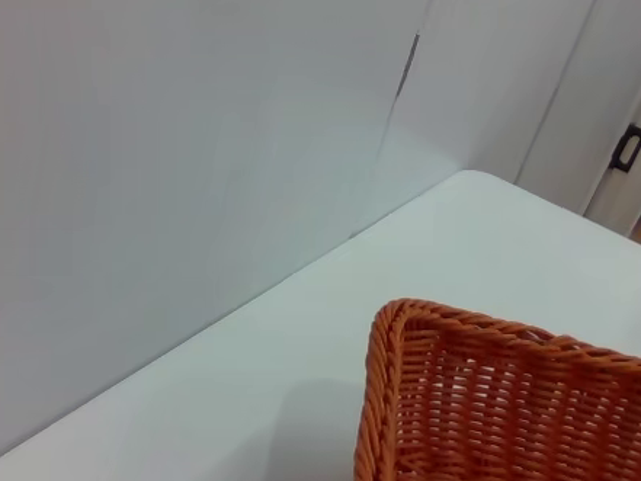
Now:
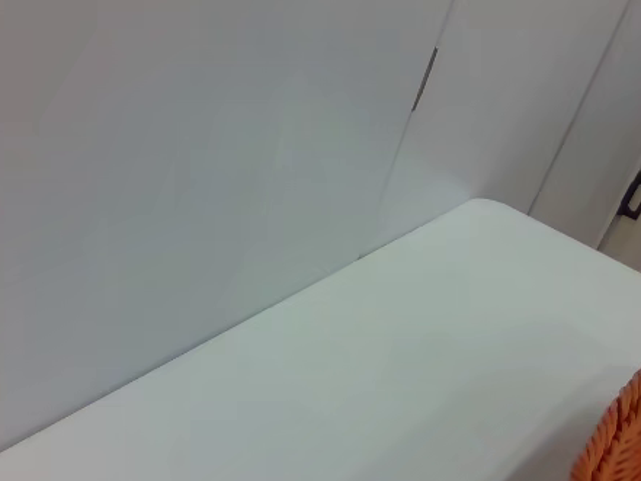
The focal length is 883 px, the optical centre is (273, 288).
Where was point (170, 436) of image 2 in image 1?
[180, 419]
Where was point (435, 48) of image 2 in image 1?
[418, 32]
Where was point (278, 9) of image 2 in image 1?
[265, 12]
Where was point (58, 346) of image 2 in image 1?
[72, 341]
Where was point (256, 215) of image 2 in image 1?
[252, 205]
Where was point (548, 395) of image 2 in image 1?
hidden
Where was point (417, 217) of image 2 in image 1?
[408, 192]
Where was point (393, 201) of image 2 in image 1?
[383, 179]
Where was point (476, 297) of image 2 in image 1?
[466, 268]
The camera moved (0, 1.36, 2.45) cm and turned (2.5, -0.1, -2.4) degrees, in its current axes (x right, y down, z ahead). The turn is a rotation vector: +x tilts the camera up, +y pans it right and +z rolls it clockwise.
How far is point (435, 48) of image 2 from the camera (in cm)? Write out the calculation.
Match in image 1: (418, 32)
Lens distortion: small
Corrected for the turn = (418, 32) rotated by (-2.5, 0.1, 2.4) degrees = (428, 79)
Parallax in y = 79 − 48 = 31 px
Pixels from centre = 79 − 288 = -209 px
Depth = (focal length × move down − pixels from centre × move ahead) / parallax = (883 × 1.36 − (-209) × 2.45) / 31 = (1200.88 − (-512.05)) / 31 = 1712.93 / 31 = 55.3 cm
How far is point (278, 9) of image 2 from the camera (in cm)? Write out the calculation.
Match in image 1: (265, 12)
Lens distortion: small
Corrected for the turn = (265, 12) rotated by (-2.5, 0.1, 2.4) degrees = (277, 54)
Parallax in y = 54 − 9 = 45 px
Pixels from centre = 54 − 288 = -234 px
Depth = (focal length × move down − pixels from centre × move ahead) / parallax = (883 × 1.36 − (-234) × 2.45) / 45 = (1200.88 − (-573.3)) / 45 = 1774.18 / 45 = 39.4 cm
